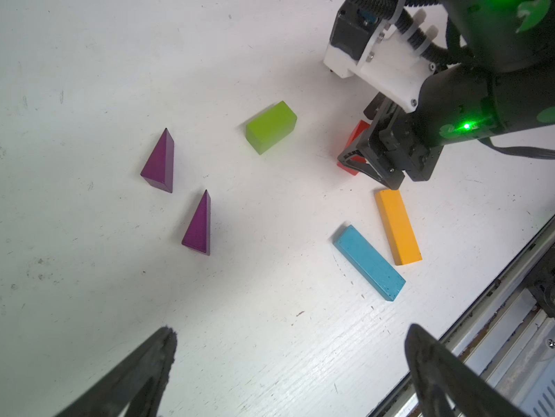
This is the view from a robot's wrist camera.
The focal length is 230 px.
In the real world, the longest dimension of the green block at (272, 125) is about 6.5 cm.
The width across the blue bar at (351, 244) works out to 3.1 cm.
